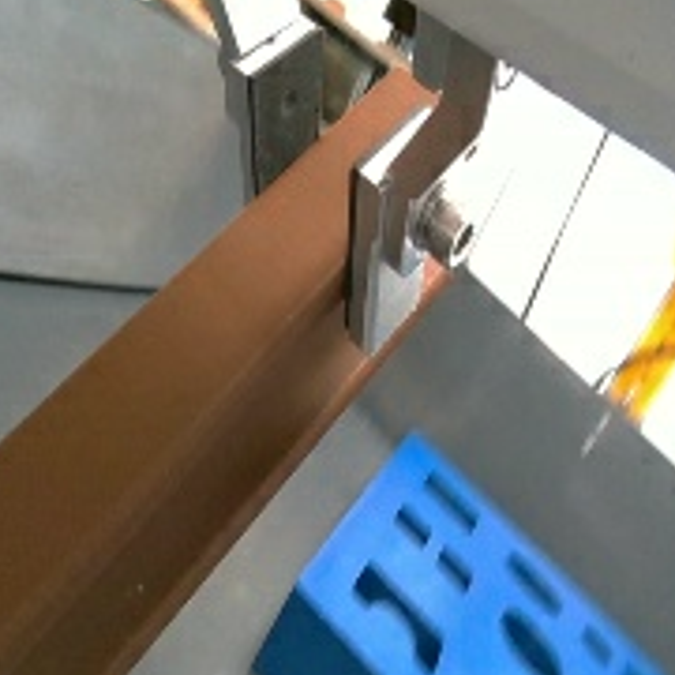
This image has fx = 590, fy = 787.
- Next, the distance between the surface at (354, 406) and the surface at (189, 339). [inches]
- 18.6 in
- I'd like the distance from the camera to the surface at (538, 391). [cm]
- 52.5 cm
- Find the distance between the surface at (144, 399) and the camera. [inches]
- 4.5 in
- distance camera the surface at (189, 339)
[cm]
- 12.2 cm
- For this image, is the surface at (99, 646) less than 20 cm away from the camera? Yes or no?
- Yes
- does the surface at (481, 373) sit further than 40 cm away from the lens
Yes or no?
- Yes
